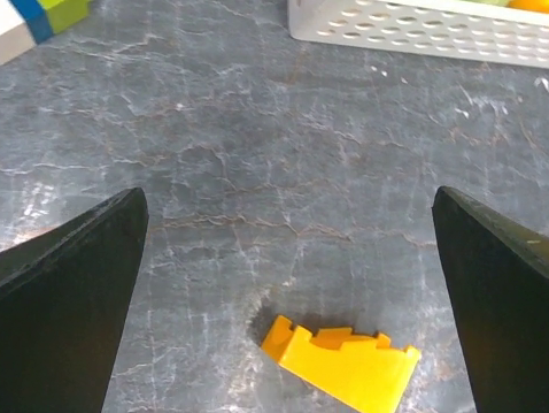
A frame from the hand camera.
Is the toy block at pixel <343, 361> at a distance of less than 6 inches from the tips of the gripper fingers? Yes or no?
yes
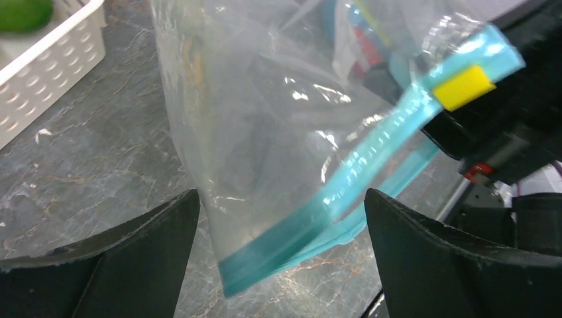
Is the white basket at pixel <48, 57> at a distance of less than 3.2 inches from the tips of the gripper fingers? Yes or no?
no
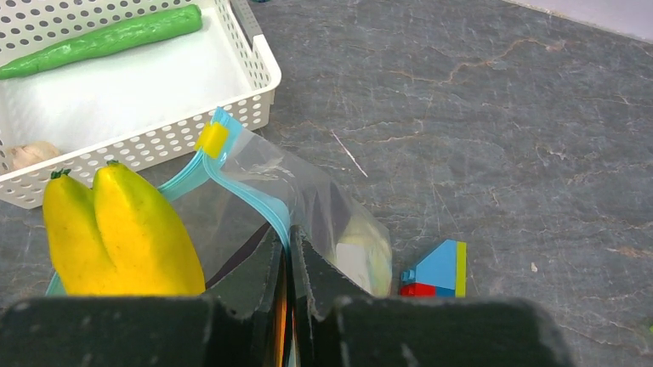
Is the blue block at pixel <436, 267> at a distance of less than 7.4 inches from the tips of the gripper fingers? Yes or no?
no
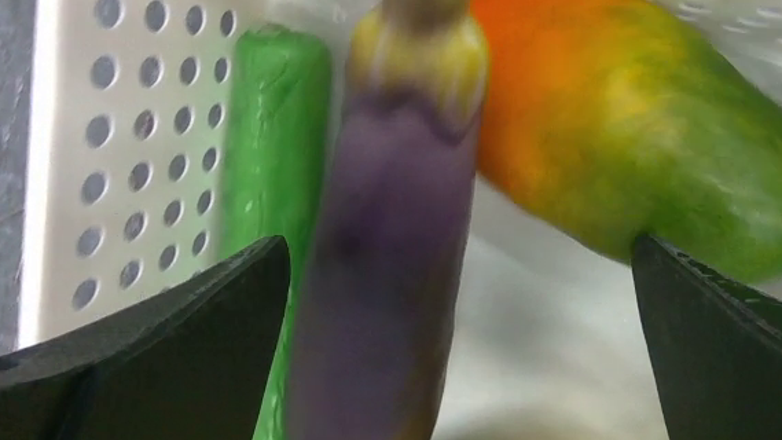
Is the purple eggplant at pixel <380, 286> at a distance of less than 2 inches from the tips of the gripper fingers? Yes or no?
yes
